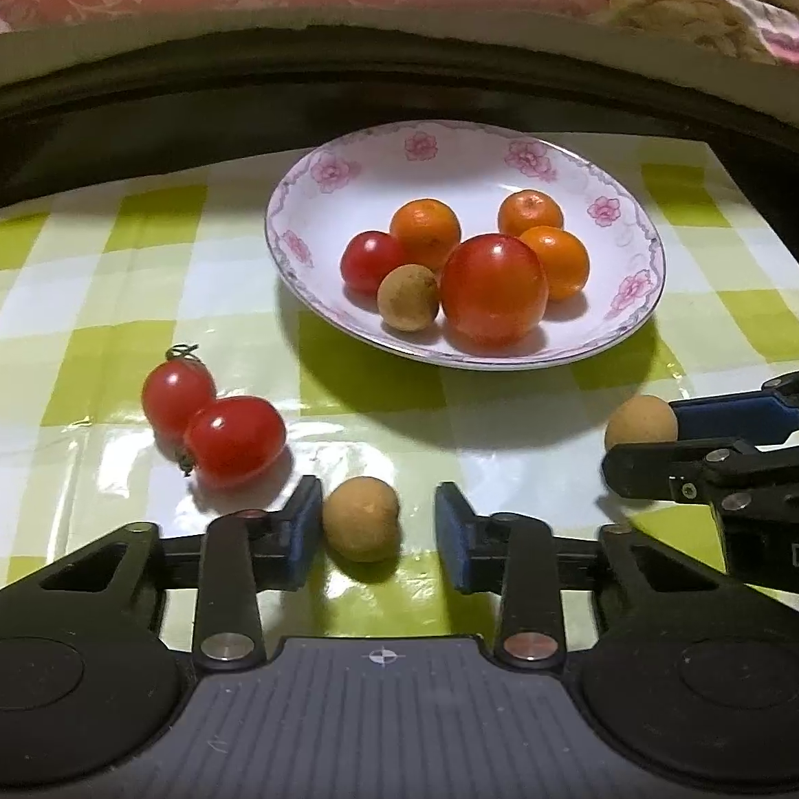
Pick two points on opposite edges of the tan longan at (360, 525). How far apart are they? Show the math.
Real span ≈ 2.7 cm
Edges: (359, 476), (361, 562)
Span in the image = √((361 - 359)² + (562 - 476)²) = 86 px
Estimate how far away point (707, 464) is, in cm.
11.0
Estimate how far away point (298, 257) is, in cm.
21.2
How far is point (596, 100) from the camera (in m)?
0.278
